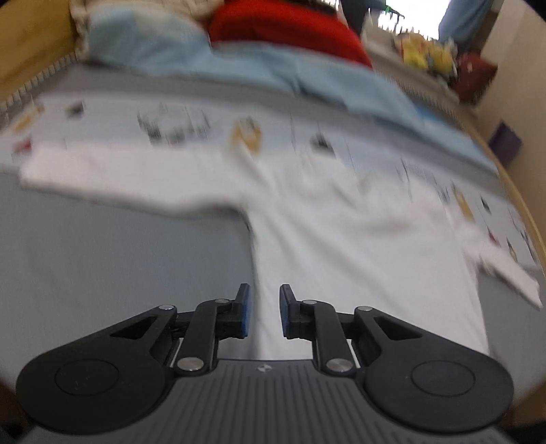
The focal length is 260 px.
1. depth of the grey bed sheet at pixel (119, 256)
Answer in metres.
It's roughly 0.285 m from the lens.
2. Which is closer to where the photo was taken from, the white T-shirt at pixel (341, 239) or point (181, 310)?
Closer: point (181, 310)
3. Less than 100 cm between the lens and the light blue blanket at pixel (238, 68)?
Yep.
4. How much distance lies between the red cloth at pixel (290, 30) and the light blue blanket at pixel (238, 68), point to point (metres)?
roughly 0.204 m
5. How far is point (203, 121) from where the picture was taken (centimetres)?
About 49.0 cm from the camera.
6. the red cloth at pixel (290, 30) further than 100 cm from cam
Nope.
